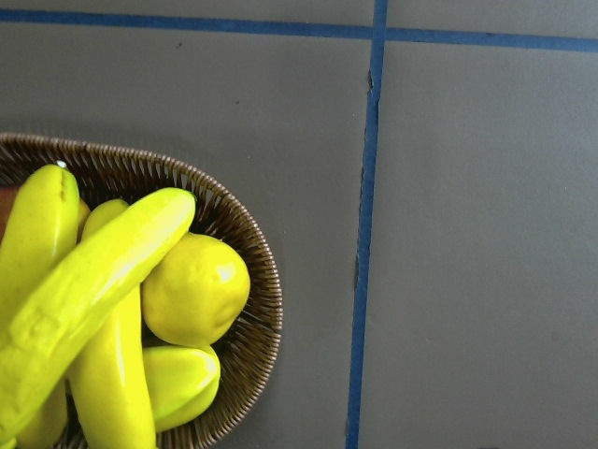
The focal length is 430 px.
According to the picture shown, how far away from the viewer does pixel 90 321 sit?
23.1cm

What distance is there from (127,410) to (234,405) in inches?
3.54

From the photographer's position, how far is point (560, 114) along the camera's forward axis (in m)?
0.343

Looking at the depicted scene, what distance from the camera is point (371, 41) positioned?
34.5cm

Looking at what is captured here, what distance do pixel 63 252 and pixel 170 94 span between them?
15.3 cm

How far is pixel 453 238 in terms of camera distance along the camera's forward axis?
35.1 centimetres

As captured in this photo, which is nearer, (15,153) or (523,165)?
(15,153)

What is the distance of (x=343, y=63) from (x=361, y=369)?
251 mm

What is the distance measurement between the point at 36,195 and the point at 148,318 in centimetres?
10.6

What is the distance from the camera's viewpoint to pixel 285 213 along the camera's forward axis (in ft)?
1.157

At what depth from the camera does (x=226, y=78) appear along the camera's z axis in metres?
0.349

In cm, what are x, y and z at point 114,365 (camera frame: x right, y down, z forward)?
(-10.8, 8.3, 25.2)

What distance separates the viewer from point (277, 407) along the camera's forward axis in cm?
36.0

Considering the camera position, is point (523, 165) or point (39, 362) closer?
point (39, 362)

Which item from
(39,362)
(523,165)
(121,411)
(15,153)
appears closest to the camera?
(39,362)

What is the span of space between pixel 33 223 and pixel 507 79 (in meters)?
0.358

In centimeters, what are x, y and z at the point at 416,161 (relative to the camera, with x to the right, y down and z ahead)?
(9.3, -5.0, 34.8)

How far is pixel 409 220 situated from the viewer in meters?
0.351

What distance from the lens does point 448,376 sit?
14.02 inches

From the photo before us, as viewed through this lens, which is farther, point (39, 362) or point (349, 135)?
point (349, 135)

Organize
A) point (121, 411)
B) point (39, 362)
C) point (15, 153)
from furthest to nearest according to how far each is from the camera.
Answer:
point (15, 153), point (121, 411), point (39, 362)

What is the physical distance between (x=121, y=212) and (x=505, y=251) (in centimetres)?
29.0

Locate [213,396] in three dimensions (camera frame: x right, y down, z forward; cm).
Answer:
(-6.2, 12.3, 30.8)
